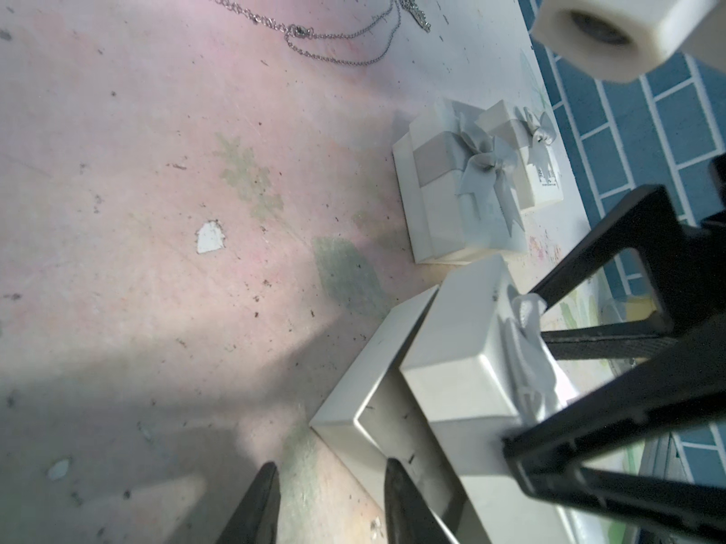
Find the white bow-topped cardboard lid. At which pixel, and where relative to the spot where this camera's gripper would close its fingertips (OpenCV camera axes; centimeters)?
(462, 357), offset (3.4, -3.6, -1.3)

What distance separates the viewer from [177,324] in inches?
3.46

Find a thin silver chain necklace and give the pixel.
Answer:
(301, 31)

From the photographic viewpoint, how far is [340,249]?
0.14 metres

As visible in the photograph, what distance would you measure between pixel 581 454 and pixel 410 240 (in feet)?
0.40

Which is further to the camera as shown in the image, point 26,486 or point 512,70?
point 512,70

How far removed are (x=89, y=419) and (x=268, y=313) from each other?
5.7cm

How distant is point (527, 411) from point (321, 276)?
84mm

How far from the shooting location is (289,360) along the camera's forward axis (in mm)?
110

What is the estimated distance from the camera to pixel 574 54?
0.08 meters

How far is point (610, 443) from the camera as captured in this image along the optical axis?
0.223ft

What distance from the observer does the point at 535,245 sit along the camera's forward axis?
1.019 feet

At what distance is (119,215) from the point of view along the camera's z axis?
0.09 m

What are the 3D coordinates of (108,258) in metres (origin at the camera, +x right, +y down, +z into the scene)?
(-0.073, -0.004, 0.080)

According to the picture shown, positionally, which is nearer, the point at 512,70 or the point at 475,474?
the point at 475,474

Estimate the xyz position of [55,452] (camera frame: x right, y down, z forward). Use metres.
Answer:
(-0.074, 0.040, 0.063)

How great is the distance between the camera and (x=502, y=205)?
0.18 metres

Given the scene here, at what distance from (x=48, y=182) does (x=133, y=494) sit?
82mm

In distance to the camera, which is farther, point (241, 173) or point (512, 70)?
point (512, 70)
